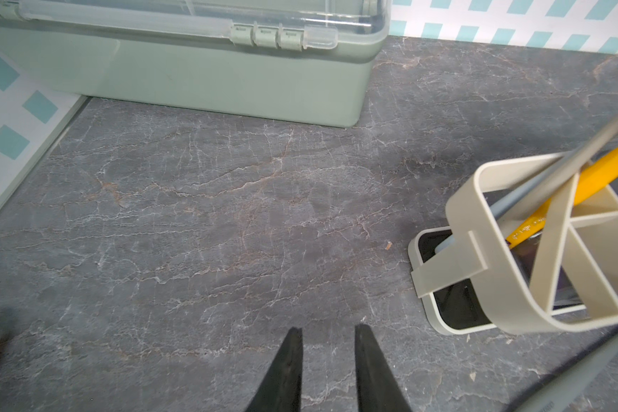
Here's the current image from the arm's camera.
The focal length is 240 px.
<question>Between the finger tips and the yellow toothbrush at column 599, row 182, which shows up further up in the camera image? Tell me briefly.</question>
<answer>The yellow toothbrush at column 599, row 182 is further up in the camera image.</answer>
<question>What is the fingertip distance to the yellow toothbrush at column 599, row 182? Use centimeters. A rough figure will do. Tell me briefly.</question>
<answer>15 centimetres from the fingertips.</answer>
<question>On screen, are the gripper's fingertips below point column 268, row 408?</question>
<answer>No.</answer>
